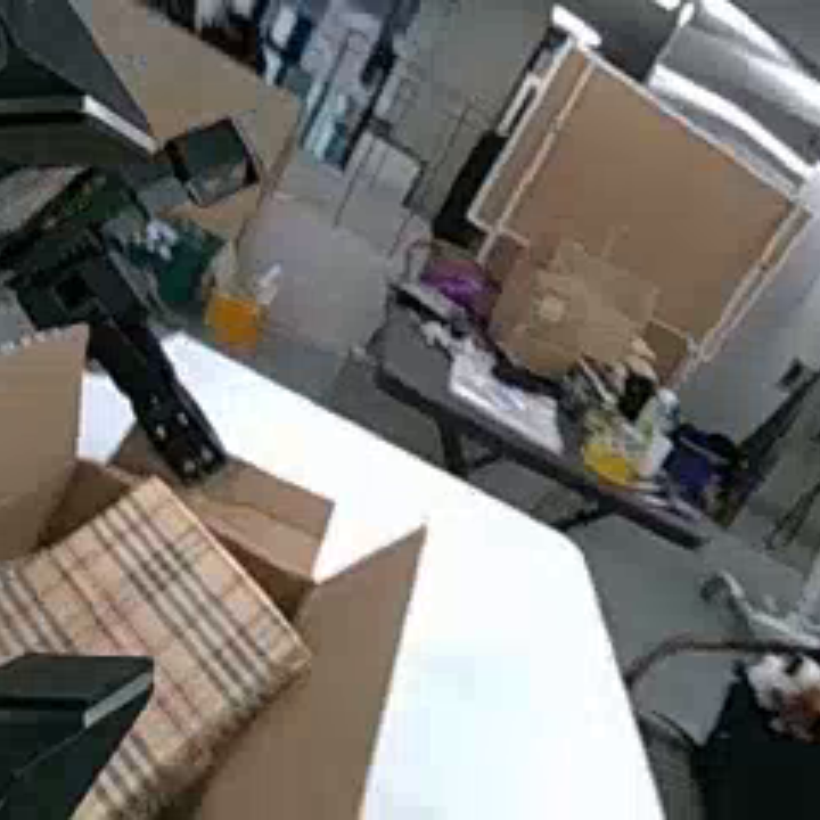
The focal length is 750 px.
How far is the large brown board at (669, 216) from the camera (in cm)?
370.2
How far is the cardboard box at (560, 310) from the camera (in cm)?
198.2
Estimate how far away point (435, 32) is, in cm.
589.7
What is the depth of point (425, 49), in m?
5.893
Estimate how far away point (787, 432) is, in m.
4.619
